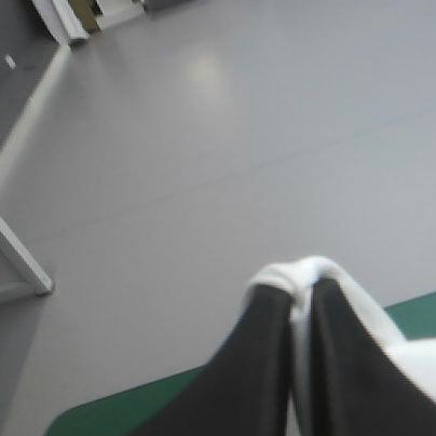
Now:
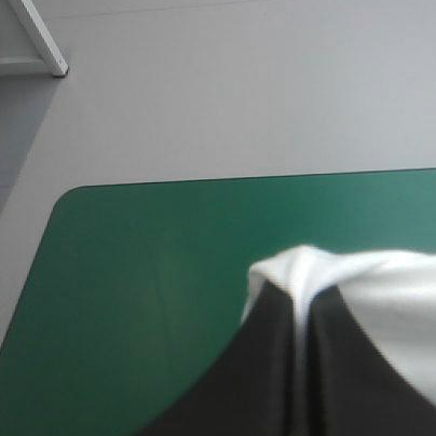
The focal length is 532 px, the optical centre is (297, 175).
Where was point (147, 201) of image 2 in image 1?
[142, 402]
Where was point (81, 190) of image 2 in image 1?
[72, 412]
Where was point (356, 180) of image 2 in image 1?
hidden
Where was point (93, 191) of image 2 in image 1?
[87, 405]
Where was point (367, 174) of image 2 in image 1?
hidden
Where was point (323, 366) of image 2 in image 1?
on the gripper
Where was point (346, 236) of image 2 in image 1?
hidden
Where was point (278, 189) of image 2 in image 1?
hidden
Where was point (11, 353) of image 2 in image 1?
out of view
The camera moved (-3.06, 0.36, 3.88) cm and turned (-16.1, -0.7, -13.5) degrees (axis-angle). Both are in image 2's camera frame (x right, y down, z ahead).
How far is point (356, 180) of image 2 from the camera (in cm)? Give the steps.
Match in image 1: hidden, so can't triangulate
Depth by eye ≈ 63.4 cm
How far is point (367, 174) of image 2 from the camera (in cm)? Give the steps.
Match in image 1: hidden, so can't triangulate
Depth by eye ≈ 63.8 cm
